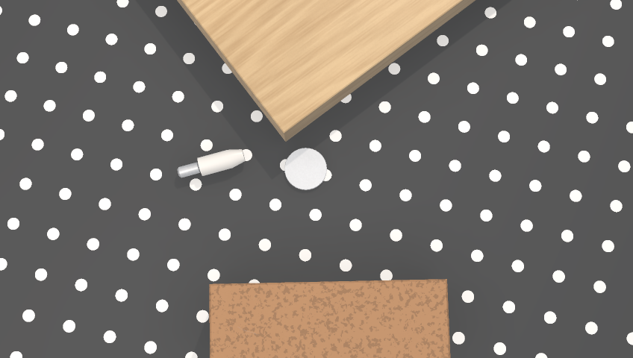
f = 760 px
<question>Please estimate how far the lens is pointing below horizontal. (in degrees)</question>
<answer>82</answer>
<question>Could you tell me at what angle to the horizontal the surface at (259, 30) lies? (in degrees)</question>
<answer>0</answer>
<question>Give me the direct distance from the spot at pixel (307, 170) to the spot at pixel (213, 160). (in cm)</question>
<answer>4.6</answer>
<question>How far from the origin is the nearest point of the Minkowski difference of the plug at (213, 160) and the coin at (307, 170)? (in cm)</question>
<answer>2.0</answer>
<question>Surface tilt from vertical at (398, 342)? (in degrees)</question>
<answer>90</answer>
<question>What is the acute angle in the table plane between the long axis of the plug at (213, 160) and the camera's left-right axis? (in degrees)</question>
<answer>16</answer>
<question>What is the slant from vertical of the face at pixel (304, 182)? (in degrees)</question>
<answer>90</answer>
